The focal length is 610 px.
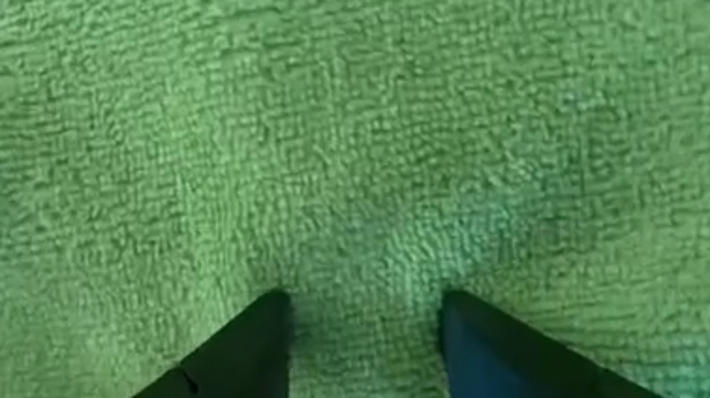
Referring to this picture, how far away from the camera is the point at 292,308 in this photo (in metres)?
0.106

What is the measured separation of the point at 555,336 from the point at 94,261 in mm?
84

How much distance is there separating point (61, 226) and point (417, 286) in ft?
0.222

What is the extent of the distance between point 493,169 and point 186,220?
55mm

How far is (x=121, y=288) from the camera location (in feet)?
0.368

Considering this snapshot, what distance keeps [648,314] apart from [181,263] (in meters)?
0.081

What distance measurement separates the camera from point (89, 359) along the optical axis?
11.4cm

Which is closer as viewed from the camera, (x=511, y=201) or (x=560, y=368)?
(x=560, y=368)

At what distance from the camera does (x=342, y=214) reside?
0.347 feet

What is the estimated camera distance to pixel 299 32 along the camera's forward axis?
0.105 meters

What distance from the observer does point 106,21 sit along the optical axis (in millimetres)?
108

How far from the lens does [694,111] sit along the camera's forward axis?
0.324 ft

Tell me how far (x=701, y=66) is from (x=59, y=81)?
10.9cm

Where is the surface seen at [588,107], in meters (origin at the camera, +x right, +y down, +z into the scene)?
(0.037, -0.015, 0.100)

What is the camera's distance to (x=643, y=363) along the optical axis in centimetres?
10.1

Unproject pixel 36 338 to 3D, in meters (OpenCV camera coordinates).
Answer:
(-0.063, 0.028, 0.115)

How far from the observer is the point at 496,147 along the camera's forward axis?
0.334ft

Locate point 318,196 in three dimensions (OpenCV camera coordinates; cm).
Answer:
(-0.7, 0.0, 10.6)

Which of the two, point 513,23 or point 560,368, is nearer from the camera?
point 560,368
